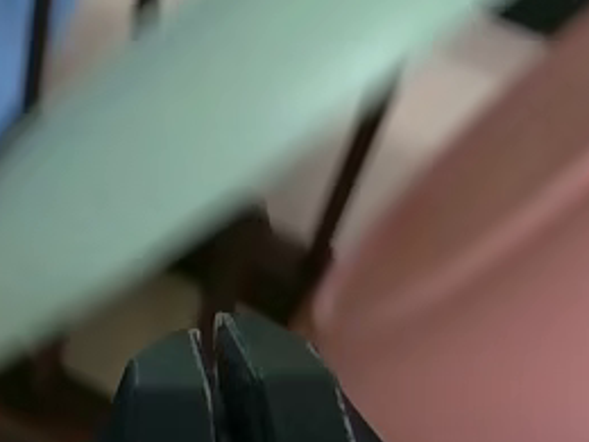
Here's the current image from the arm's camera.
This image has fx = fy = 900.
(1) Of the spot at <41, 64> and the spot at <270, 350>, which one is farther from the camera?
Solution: the spot at <41, 64>
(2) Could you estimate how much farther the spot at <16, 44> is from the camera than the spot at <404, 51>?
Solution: about 16.4 centimetres
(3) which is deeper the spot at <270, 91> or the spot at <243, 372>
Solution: the spot at <270, 91>
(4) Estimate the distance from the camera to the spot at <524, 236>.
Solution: about 14.1 centimetres
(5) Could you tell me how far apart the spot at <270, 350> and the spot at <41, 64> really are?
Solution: about 21.3 centimetres
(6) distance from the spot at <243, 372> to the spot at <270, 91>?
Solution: about 5.9 centimetres
